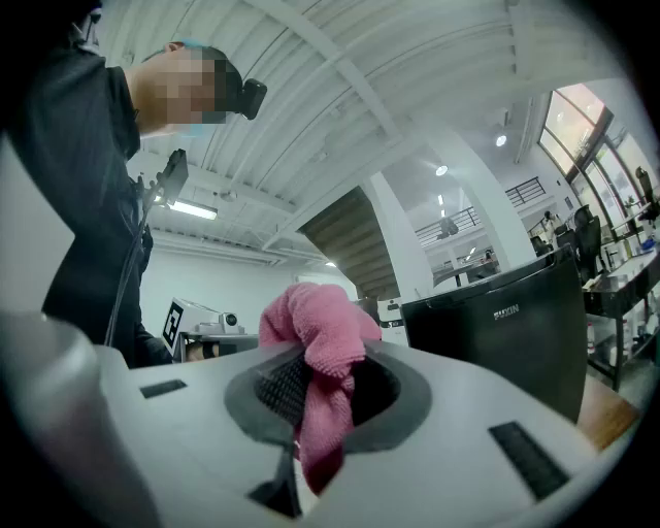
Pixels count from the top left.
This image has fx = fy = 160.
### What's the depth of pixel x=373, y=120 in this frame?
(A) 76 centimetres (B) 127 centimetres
B

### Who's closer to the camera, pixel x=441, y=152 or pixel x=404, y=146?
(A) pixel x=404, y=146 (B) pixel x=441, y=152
B

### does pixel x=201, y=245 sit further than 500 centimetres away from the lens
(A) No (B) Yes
A

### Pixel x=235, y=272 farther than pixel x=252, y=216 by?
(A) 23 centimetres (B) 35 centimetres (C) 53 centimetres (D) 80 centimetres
C

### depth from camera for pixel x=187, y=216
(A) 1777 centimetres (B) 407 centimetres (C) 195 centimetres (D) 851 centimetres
C

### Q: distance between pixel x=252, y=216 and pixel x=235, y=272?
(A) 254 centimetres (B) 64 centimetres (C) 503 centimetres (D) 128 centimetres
D

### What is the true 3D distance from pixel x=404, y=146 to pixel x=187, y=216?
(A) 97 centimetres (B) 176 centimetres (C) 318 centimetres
C

